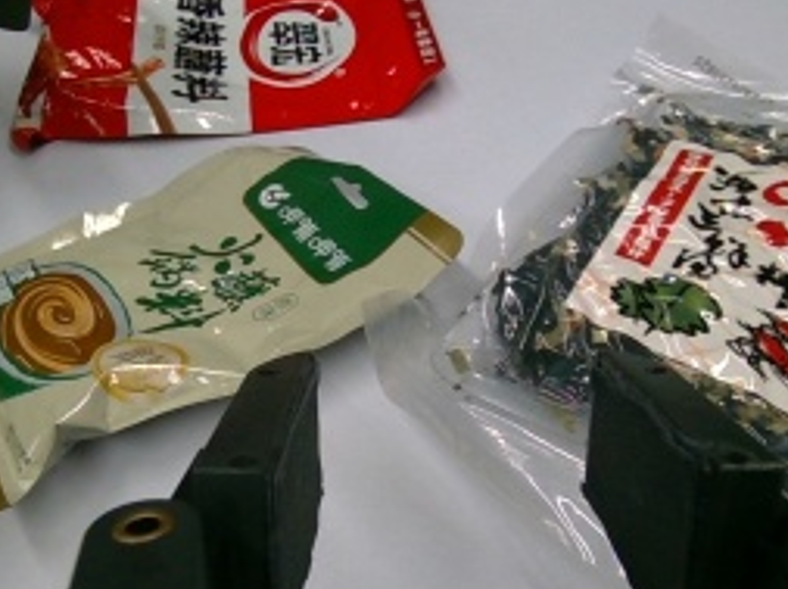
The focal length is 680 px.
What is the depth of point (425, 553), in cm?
19.6
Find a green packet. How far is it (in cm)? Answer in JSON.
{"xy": [110, 325], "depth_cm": 23.3}
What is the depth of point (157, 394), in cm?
21.4
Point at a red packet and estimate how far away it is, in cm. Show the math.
Pixel: (222, 57)
Endpoints: (32, 65), (440, 65)
Size in the image = 440 - 32 = 408 px
True size: about 19.7 cm
Distance from the camera = focal length * true size / size in the image = 680 * 19.7 / 408 = 32.8 cm
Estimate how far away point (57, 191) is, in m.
0.30
